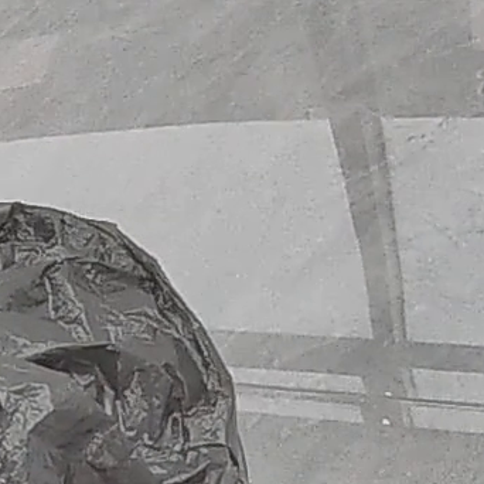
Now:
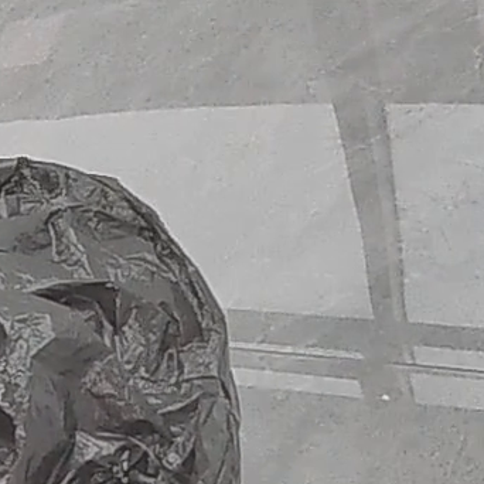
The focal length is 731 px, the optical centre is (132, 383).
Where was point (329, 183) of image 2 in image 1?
[331, 212]
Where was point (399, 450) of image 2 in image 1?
out of view
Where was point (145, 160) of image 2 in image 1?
[144, 189]
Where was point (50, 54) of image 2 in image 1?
[45, 81]
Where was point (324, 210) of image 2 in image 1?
[327, 240]
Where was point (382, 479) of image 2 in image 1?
out of view
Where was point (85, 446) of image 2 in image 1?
out of view
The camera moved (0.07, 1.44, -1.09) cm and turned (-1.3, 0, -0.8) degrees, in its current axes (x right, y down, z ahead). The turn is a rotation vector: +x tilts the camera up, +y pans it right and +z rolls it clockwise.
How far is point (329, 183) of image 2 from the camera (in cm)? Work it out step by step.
Match in image 1: (331, 212)
Lens distortion: too large to triangulate
Depth by eye: about 52.1 cm
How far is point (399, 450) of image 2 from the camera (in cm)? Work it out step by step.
Match in image 1: out of view, so can't triangulate
Depth by eye: about 44.2 cm
